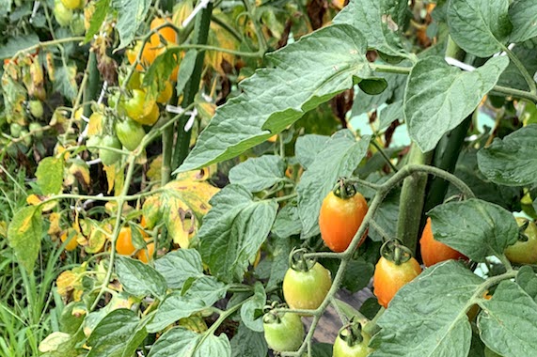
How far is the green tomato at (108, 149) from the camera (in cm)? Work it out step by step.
Endpoints: (108, 134), (108, 167)
True size ≈ 5.3 cm
Apparent size = 167 - 134 = 33 px
Focal length ≈ 750 px
Distance from the camera = focal length · true size / apparent size = 750 · 5.3 / 33 = 120.5 cm
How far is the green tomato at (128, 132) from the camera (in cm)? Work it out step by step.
Endpoints: (115, 125), (142, 140)
True size ≈ 5.1 cm
Apparent size = √((142 - 115)² + (140 - 125)²) = 31 px
Distance from the camera = focal length · true size / apparent size = 750 · 5.1 / 31 = 123.4 cm
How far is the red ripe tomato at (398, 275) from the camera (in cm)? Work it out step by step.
Endpoints: (412, 254), (373, 293)
True size ≈ 4.7 cm
Apparent size = √((412 - 373)² + (293 - 254)²) = 55 px
Distance from the camera = focal length · true size / apparent size = 750 · 4.7 / 55 = 64.1 cm
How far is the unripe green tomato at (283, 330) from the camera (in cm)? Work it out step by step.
Endpoints: (282, 306), (282, 353)
True size ≈ 4.2 cm
Apparent size = 353 - 306 = 47 px
Distance from the camera = focal length · true size / apparent size = 750 · 4.2 / 47 = 67.0 cm
